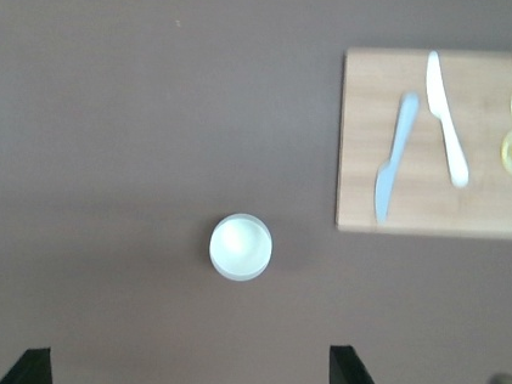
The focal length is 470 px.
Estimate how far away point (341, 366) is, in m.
0.140
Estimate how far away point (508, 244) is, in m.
0.636
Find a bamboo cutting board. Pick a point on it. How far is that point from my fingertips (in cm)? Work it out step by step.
Where the fingertips would meet: at (190, 354), depth ≈ 16.4 cm
Bamboo cutting board: at (501, 204), depth ≈ 62.5 cm
Ahead = object depth - fingertip depth = 62.5 - 16.4 = 46.1 cm
Right of the fingertips ≈ 38.5 cm
Down from the fingertips ≈ -3.1 cm
Distance = √(ahead² + right² + down²) = √(46.1² + 38.5² + (-3.1)²) = 60.1 cm
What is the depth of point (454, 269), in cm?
64.2
